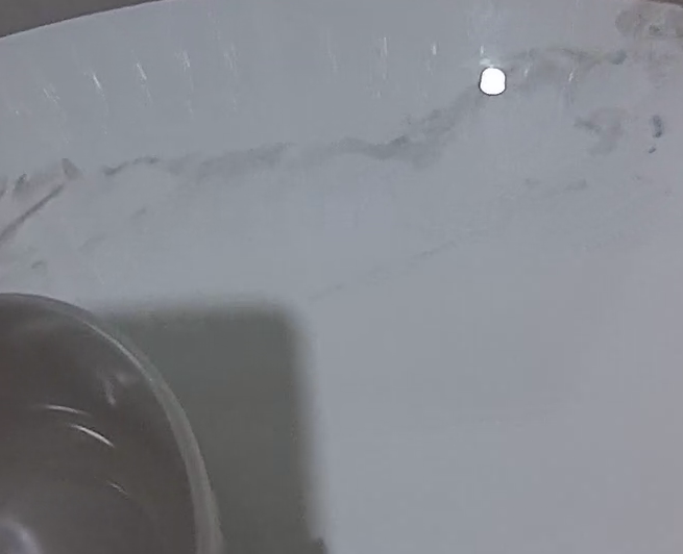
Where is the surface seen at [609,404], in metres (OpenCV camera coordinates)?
(0.075, 0.031, 0.165)

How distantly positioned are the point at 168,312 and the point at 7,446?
6.5 cm

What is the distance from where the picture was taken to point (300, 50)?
0.258 m

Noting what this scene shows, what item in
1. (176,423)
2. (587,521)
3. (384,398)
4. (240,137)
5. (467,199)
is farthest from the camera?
(240,137)

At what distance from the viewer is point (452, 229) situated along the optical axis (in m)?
0.200

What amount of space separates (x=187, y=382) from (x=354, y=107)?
0.397 ft

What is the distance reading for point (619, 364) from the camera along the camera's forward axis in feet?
0.563

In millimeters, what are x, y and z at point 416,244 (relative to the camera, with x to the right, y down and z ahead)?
(23, -11, 198)

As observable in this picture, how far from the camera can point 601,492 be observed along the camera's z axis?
15.2 centimetres

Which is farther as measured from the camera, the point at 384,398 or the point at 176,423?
the point at 384,398

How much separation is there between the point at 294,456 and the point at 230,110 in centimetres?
13.9

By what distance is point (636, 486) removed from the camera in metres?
0.152

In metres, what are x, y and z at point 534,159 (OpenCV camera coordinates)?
(0.068, -0.043, 0.216)

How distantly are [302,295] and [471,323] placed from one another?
5.0cm

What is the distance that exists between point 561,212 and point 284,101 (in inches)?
4.27

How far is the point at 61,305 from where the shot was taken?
118mm

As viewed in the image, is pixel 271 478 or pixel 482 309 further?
pixel 482 309

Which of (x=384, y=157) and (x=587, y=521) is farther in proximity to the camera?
(x=384, y=157)

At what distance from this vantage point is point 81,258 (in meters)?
0.205

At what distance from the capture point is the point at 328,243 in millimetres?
200

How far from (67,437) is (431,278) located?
112mm

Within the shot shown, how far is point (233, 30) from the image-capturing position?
0.891ft

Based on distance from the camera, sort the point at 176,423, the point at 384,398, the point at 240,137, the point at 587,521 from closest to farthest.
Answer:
1. the point at 176,423
2. the point at 587,521
3. the point at 384,398
4. the point at 240,137
